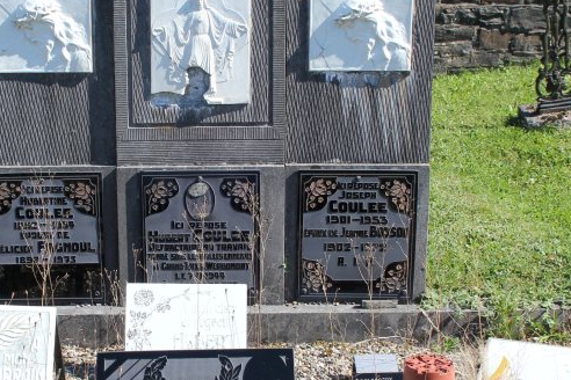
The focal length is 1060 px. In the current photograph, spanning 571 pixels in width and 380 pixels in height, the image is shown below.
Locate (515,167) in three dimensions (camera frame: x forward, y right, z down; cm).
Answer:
(814, 174, -17)

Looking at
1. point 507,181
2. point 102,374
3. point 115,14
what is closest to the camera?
point 102,374

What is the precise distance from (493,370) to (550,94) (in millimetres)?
4533

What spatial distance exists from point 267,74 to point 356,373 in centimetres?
176

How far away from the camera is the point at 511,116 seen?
919 cm

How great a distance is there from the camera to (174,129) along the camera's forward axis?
5.79 m

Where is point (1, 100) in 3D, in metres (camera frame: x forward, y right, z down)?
(5.74, -1.56, -0.50)

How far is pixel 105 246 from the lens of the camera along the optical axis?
5874mm

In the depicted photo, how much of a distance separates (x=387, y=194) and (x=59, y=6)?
207cm

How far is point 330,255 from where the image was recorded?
595 centimetres

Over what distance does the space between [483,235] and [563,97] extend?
2612mm

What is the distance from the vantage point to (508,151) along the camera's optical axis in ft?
27.6

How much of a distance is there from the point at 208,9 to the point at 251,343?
1815mm

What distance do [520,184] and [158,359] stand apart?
14.1 ft

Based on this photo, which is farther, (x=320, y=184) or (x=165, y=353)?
(x=320, y=184)

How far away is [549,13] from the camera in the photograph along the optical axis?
10.7m

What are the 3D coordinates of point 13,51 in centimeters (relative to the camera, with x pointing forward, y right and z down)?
(568, -148, -75)

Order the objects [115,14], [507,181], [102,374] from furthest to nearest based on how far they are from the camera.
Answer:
[507,181]
[115,14]
[102,374]

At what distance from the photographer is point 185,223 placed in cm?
584

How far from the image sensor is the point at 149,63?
5737mm

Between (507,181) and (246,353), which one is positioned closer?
(246,353)

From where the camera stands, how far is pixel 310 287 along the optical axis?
19.6 feet

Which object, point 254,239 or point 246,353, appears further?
point 254,239
